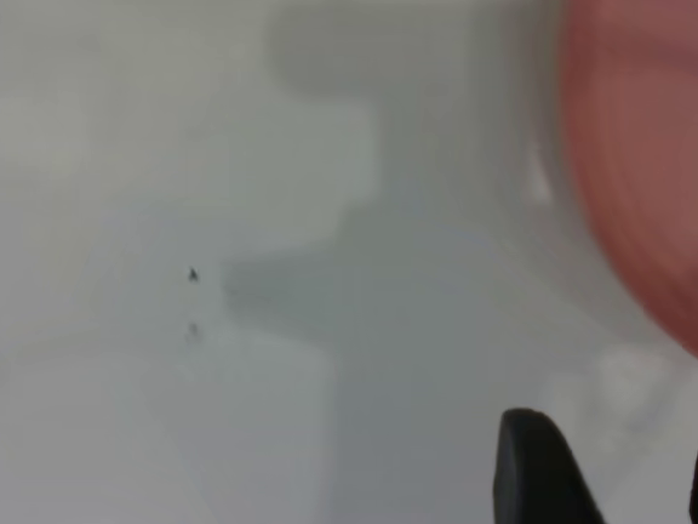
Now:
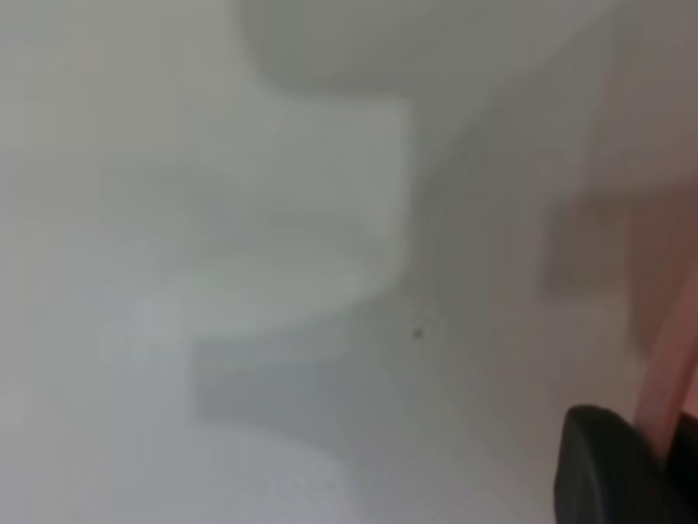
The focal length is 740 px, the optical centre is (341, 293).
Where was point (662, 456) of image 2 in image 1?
on the gripper
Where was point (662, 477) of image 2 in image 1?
on the gripper
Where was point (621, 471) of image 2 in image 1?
on the gripper
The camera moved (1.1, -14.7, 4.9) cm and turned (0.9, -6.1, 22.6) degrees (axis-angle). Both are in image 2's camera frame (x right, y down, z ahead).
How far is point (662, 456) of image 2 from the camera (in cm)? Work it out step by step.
Same point in image 1: it moves with the camera, so can't triangulate
Depth by eye ≈ 10.8 cm
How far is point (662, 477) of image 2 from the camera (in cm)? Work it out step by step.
Same point in image 1: it moves with the camera, so can't triangulate
Depth by eye ≈ 10.1 cm
